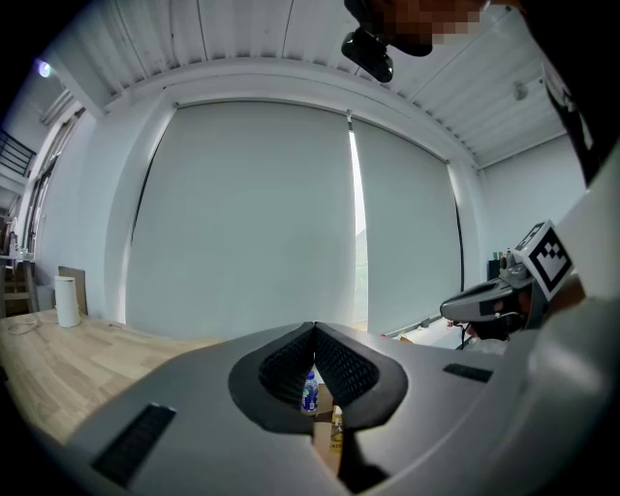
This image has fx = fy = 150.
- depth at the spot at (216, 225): 80.3 centimeters
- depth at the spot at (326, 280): 96.6 centimeters
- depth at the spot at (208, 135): 80.9 centimeters
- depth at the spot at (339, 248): 100.6 centimeters
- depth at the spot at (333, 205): 101.7 centimeters
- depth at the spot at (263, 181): 89.8 centimeters
